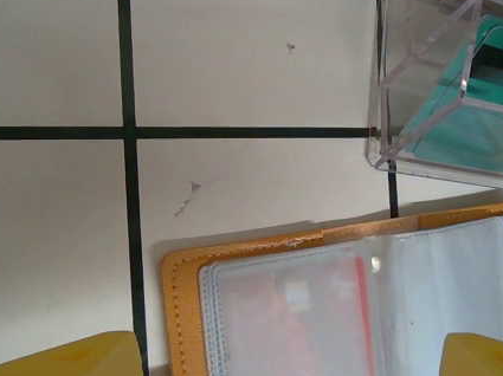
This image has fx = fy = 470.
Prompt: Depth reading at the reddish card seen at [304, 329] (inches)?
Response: 6.5 inches

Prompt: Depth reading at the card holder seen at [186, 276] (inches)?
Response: 6.0 inches

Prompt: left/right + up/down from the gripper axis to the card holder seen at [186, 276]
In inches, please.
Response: left: 1.3 inches and down: 0.9 inches

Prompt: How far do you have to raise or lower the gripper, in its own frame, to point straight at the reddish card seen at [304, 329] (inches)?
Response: down: 1.9 inches

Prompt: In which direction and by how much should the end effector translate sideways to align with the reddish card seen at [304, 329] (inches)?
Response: right: 0.2 inches

